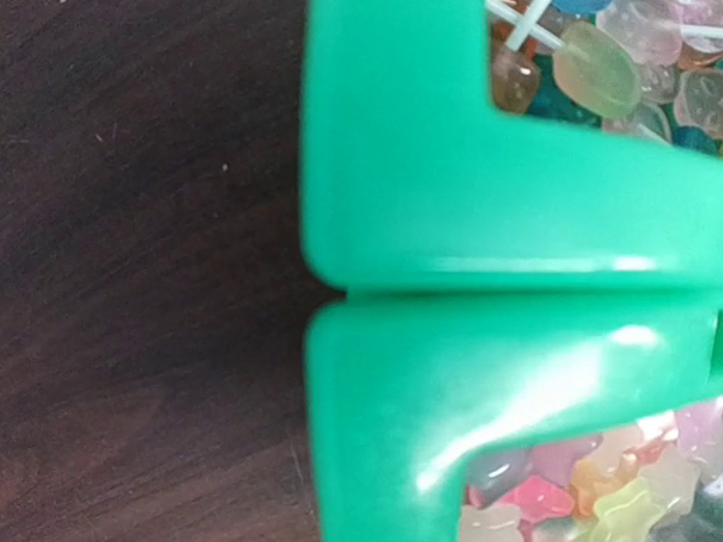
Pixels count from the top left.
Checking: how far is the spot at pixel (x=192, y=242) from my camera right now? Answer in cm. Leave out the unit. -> 13.5
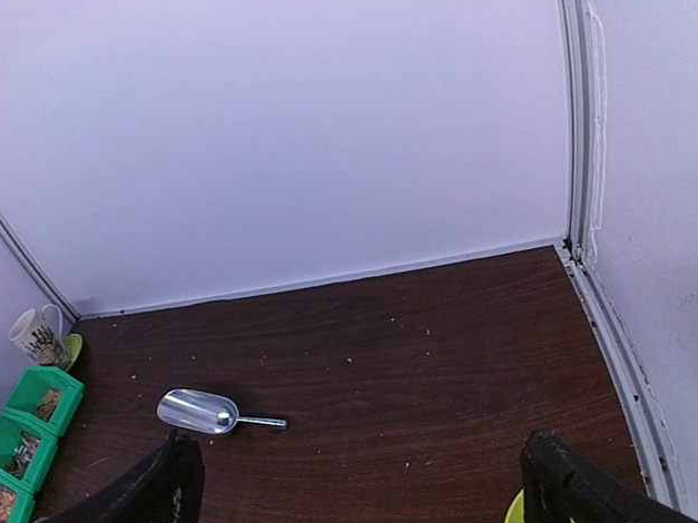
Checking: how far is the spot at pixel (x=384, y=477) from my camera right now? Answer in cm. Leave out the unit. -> 36.2
